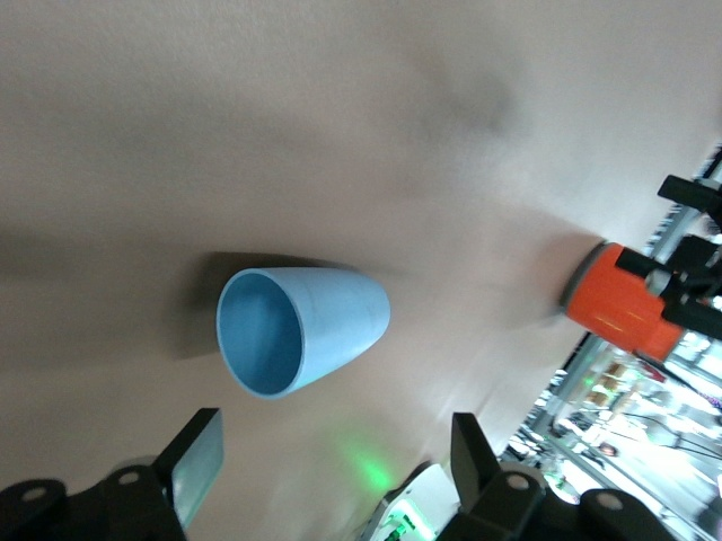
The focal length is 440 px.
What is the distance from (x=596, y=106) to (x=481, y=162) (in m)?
0.217

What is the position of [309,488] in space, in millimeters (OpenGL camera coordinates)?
(-65, -253, -516)

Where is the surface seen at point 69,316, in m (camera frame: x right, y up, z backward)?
(-0.148, -0.020, -0.217)

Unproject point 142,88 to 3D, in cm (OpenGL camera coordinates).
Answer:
(-9.6, 8.1, -18.8)

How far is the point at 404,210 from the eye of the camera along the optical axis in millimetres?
361

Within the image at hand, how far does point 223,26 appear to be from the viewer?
7.76 inches

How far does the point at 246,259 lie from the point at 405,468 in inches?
23.20

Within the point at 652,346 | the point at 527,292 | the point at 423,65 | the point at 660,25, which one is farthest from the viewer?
the point at 652,346

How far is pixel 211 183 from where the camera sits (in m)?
0.232

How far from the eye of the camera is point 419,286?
0.443 m

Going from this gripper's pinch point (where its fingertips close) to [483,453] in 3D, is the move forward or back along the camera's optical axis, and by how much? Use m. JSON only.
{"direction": "back", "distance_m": 0.040}

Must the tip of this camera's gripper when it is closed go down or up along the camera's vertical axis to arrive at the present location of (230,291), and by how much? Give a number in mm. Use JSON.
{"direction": "up", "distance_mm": 53}

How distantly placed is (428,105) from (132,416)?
11.45 inches

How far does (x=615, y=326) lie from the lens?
0.791 m

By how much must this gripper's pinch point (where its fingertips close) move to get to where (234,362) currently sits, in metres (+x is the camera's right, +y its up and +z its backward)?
(-0.069, 0.009, -0.102)

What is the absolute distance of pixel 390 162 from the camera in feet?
1.053

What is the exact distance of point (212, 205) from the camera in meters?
0.239

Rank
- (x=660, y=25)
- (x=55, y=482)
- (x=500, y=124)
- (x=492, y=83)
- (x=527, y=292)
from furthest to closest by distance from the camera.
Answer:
(x=527, y=292), (x=660, y=25), (x=500, y=124), (x=492, y=83), (x=55, y=482)

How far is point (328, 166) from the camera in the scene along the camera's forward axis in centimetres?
28.1

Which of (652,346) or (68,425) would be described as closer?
(68,425)

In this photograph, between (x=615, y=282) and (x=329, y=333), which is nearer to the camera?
(x=329, y=333)

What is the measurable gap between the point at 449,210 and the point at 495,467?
315 mm

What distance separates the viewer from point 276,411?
386 mm

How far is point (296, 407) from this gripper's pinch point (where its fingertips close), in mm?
251

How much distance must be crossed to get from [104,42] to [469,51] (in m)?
0.241

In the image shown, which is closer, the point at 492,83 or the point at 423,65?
the point at 423,65

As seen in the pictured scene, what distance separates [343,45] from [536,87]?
0.236m
